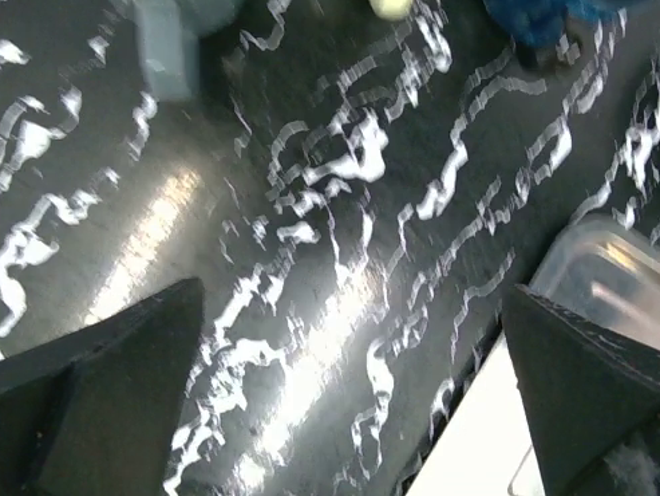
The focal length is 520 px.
closest to lens, the spot at pixel [135, 48] or the spot at pixel [534, 464]: spot at pixel [135, 48]
depth of the spot at pixel [118, 73] (cm): 29.6
the spot at pixel [364, 384] range from camera (cm): 33.3
the spot at pixel [644, 40] observed depth (cm): 32.9
the spot at pixel [192, 157] observed depth (cm): 30.5
depth to the spot at pixel [556, 483] (cm): 10.8
